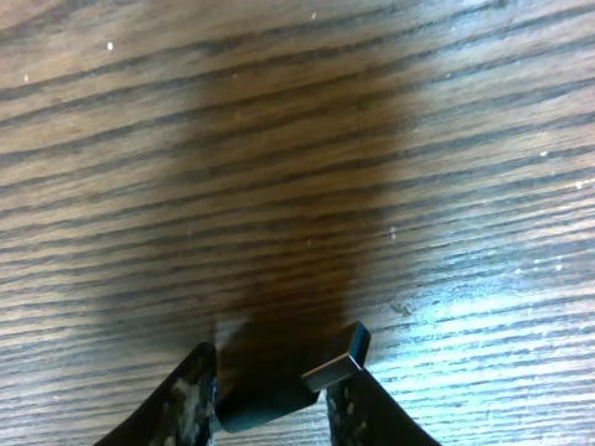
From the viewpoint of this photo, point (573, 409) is 0.10 m away.
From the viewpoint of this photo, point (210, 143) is 0.08 m away.
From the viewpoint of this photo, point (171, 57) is 0.07 m away.
